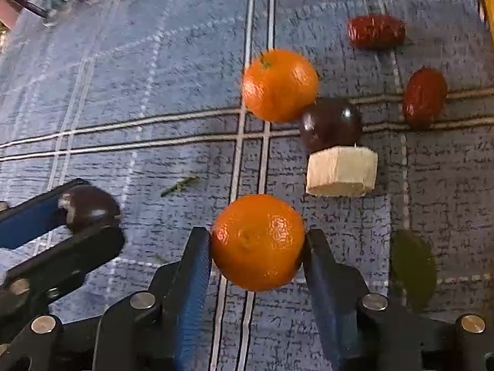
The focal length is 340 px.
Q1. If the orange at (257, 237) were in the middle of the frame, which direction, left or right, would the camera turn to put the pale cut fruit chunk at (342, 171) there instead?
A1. right

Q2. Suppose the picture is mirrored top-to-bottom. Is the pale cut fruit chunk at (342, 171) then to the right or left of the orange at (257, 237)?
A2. right

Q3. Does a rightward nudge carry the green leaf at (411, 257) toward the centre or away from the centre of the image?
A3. away from the centre

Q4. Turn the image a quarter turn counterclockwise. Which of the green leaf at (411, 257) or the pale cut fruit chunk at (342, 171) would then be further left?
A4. the pale cut fruit chunk

